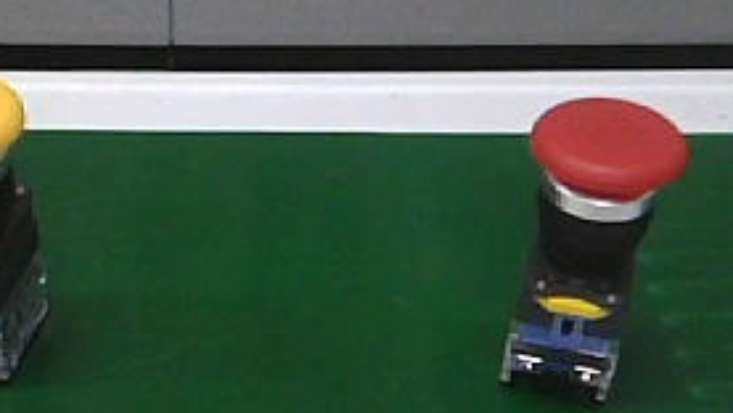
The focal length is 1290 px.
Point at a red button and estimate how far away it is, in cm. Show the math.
Location: (602, 146)
Edges: (533, 149), (686, 149)
Apparent size = 686 − 533 = 153 px
True size ≈ 3.7 cm
Distance from the camera = focal length × true size / apparent size = 1290 × 3.7 / 153 = 31.2 cm
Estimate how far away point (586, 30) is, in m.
0.618
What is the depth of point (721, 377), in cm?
36.6
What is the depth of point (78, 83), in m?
0.595
